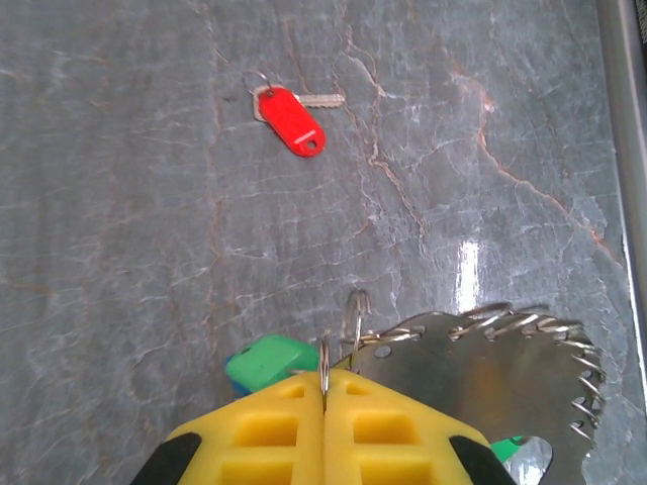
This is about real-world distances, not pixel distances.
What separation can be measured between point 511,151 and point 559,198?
0.125 ft

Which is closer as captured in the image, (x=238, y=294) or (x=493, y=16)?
(x=238, y=294)

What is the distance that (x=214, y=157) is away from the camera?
219 mm

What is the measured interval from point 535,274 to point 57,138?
0.879 feet

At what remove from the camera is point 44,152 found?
0.702 feet

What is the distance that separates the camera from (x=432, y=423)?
0.219 feet

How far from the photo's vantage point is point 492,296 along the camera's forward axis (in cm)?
20.2

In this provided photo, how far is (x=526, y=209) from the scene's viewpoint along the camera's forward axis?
219 millimetres

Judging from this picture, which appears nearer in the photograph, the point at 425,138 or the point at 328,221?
the point at 328,221

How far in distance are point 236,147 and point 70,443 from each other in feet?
0.53

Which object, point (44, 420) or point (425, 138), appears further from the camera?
point (425, 138)

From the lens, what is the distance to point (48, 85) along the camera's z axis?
0.23 meters

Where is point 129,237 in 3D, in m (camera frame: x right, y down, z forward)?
(-0.096, -0.003, 0.201)

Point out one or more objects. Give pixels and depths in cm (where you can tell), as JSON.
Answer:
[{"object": "red key", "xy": [291, 121], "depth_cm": 22.3}, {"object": "keyring", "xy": [485, 369]}, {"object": "green key", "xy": [265, 364]}]

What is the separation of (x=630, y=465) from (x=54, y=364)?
266 mm

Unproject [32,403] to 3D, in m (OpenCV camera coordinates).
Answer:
(-0.126, 0.071, 0.174)

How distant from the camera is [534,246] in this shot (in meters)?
0.21

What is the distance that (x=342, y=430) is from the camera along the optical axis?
65 millimetres
